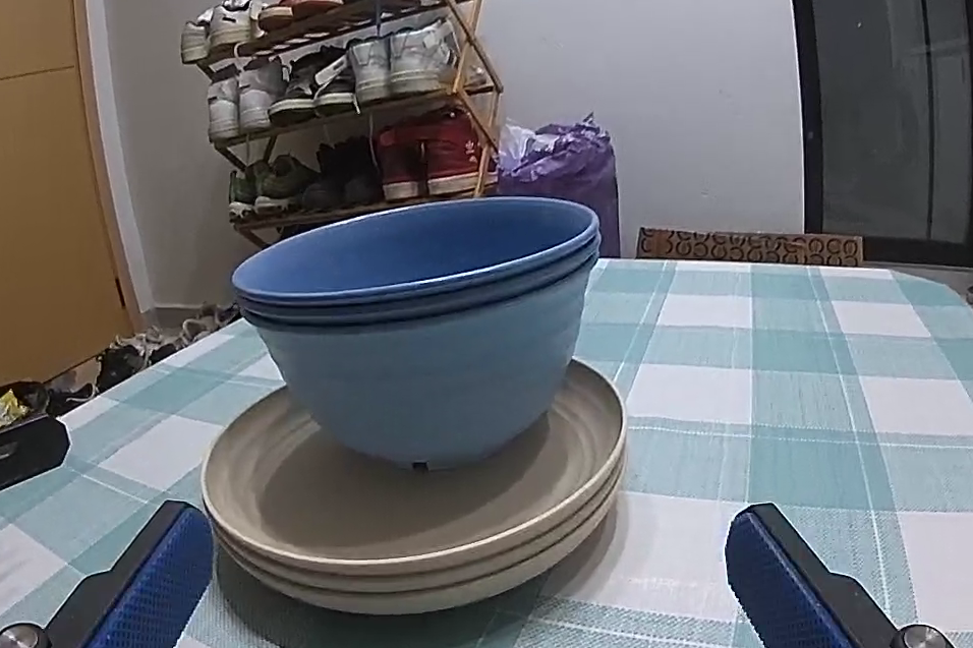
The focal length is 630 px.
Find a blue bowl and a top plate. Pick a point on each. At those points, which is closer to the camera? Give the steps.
Blue bowl: at (438, 392), depth ≈ 23.3 cm
Top plate: at (301, 502), depth ≈ 27.4 cm
Compare the depths: 23.3 < 27.4
Closer: blue bowl
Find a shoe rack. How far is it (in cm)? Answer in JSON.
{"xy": [376, 10], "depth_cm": 108.3}
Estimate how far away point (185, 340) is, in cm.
162.0
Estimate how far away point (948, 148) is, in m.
1.46
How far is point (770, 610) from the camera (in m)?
0.09
